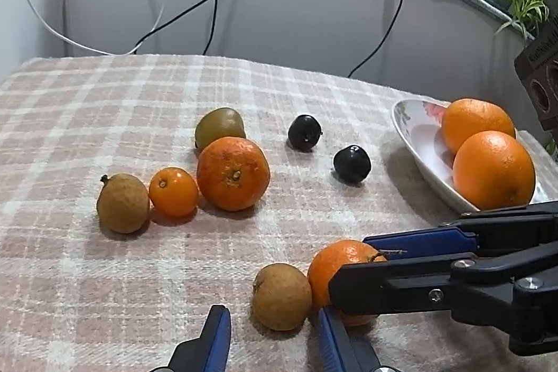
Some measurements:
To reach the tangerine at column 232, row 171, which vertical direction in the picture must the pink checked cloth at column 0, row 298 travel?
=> up
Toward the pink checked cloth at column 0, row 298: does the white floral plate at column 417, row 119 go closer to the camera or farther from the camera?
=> closer
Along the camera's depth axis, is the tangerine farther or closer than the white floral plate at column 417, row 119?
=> closer
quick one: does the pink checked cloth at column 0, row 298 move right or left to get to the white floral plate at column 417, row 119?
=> right
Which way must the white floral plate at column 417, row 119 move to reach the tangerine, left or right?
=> left
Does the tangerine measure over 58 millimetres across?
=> nope
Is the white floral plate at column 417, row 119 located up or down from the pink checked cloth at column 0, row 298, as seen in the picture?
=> up
